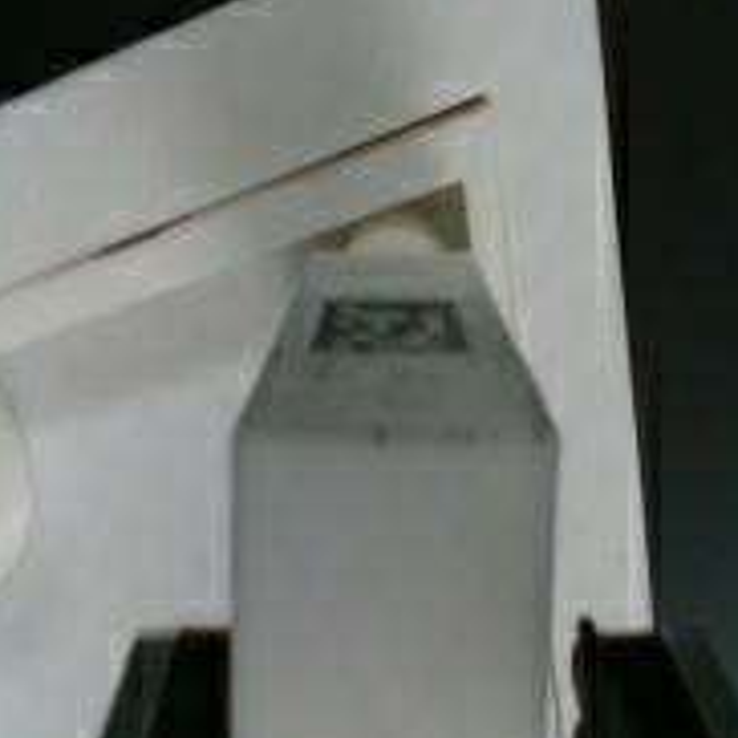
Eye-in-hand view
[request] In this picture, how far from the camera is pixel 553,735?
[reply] ~13.3 centimeters
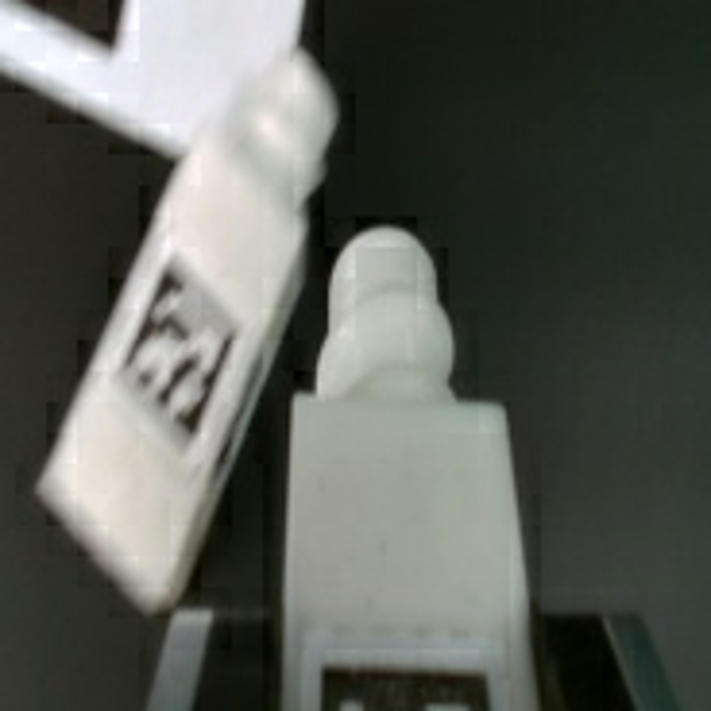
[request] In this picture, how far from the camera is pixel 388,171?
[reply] ~18.8 centimeters
